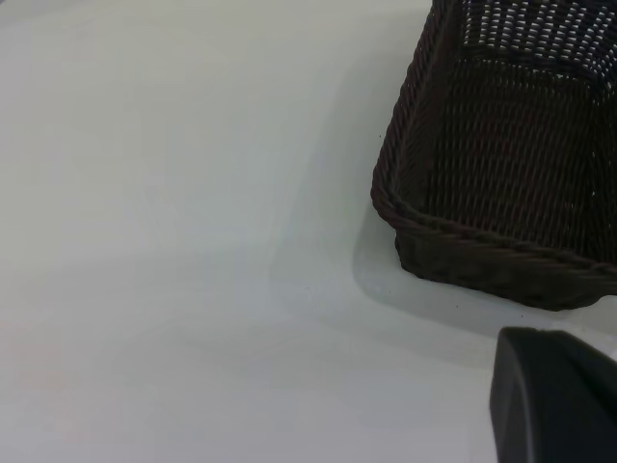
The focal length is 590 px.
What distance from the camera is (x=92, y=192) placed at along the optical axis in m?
0.51

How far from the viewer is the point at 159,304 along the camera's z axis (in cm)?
46.0

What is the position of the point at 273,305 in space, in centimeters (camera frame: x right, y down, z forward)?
(-3.2, 5.2, 46.1)

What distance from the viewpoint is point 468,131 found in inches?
21.21

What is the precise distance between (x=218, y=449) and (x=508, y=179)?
12.54 inches

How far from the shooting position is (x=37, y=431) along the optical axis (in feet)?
1.34

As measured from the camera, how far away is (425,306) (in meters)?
0.46

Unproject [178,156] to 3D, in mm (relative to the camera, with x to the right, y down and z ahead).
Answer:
(-123, -74, 538)

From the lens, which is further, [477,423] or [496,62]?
[496,62]

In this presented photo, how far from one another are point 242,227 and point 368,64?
230mm

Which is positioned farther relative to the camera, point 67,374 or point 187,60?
point 187,60

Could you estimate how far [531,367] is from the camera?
0.10m

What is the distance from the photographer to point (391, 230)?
49.7 centimetres

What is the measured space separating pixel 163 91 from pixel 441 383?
1.236 ft

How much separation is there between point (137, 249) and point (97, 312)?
6.0 cm

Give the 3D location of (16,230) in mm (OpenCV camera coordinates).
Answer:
(-244, -7, 488)

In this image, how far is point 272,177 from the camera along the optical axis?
526mm

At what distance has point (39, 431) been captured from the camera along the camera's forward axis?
0.41 metres

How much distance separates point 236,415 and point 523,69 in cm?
41.9

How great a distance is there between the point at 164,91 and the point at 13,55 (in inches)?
6.34
